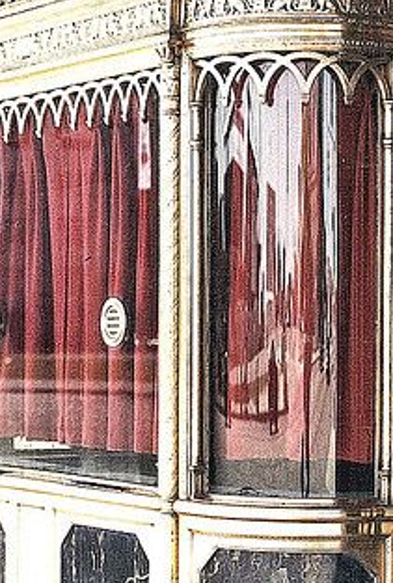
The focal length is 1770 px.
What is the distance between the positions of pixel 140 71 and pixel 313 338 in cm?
84

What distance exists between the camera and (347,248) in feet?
13.6

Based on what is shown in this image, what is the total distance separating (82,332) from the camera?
469 cm

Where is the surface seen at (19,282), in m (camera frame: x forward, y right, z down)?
(4.96, -0.49, -0.03)

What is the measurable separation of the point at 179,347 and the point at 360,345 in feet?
1.44

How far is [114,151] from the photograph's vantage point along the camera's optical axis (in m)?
4.56

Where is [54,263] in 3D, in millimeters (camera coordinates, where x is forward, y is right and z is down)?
(4812, -383, -75)

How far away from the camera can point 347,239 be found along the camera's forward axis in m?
4.13

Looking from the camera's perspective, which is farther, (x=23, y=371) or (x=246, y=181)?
(x=23, y=371)

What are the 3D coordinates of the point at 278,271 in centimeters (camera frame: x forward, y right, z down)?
(413, 19, -5)

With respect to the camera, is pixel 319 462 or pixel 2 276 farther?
pixel 2 276

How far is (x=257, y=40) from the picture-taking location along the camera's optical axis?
4112 mm

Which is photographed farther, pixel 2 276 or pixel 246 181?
pixel 2 276

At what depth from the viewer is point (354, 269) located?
4.13 m

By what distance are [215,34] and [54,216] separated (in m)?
0.86

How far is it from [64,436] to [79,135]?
81 centimetres

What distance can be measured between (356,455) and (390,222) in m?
0.55

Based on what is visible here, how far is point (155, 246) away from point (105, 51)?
1.68 ft

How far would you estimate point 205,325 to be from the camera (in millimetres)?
4226

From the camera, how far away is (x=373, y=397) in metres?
4.14

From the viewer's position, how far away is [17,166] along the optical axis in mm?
4963
